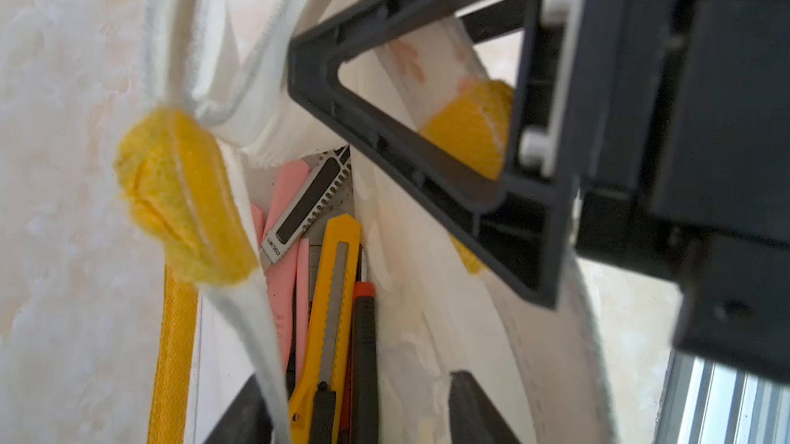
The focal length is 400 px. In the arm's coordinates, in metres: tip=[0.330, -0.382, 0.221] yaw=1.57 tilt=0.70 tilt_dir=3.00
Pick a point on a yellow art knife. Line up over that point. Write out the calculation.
Yellow art knife: at (333, 310)
Spot straight below the gripper: (333, 315)
Gap right in the picture ~ 0.000 m
Gap up in the picture ~ 0.002 m
Picture right, in the arm's axes = (cos(yaw), sin(yaw)) = (cos(1.57), sin(1.57)) = (0.001, 1.000)
Picture up, in the arm's axes = (-sin(yaw), cos(yaw)) = (-1.000, 0.001)
Move = gap right * picture right + gap up * picture up = 0.000 * (0.001, 1.000) + 0.002 * (-1.000, 0.001) = (-0.002, 0.000) m
New position = tip + move = (0.330, -0.382) + (-0.002, 0.000) = (0.328, -0.382) m
Length of the move = sqrt((-0.002)**2 + 0.000**2) = 0.002 m
Already lined up (within 0.02 m)? 0.002 < 0.02, so yes
